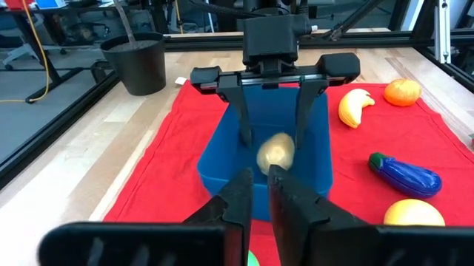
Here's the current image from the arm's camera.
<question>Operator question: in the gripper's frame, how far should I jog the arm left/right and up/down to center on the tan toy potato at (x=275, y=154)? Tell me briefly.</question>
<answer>Go 3.0 centimetres right and 5.5 centimetres down.</answer>
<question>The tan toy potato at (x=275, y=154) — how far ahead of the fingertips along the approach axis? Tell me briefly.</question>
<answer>Estimated 14.7 centimetres.</answer>
